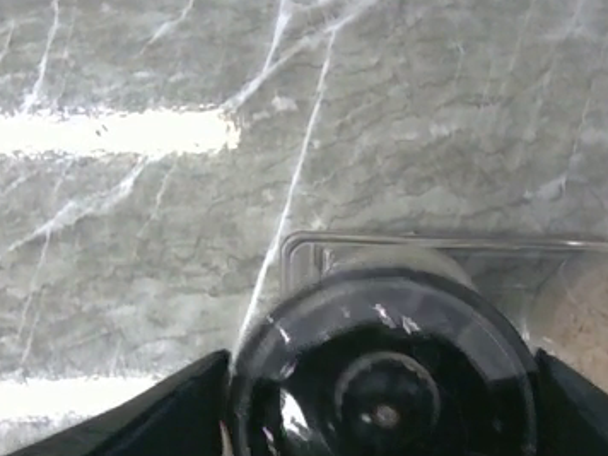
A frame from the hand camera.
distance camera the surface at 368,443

approx. 4.9 in

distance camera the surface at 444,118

approx. 9.9 in

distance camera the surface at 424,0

approx. 9.8 in

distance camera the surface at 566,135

approx. 9.8 in

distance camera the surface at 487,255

approx. 10.0 in

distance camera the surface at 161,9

approx. 10.1 in

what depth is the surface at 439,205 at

approx. 10.0 in

